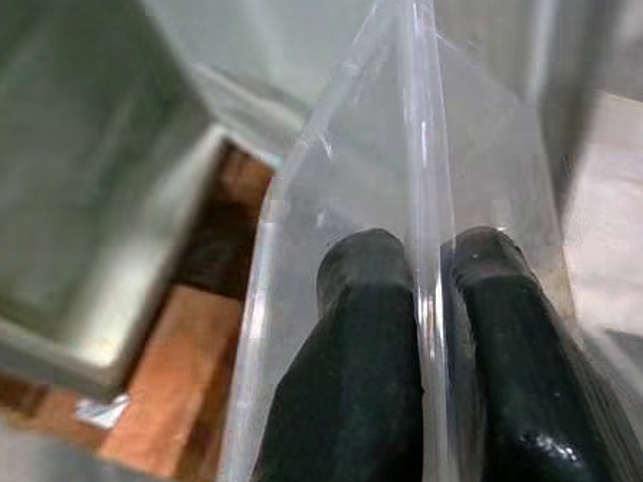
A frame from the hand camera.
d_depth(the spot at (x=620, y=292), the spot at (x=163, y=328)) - 11.3 cm
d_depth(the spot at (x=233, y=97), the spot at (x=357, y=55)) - 48.2 cm
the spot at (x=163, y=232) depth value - 70.7 cm
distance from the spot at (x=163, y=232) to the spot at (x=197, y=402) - 20.0 cm
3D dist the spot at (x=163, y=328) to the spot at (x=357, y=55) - 60.4 cm
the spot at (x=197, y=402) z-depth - 65.9 cm
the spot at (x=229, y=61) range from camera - 61.8 cm
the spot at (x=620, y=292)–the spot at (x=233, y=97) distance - 60.7 cm
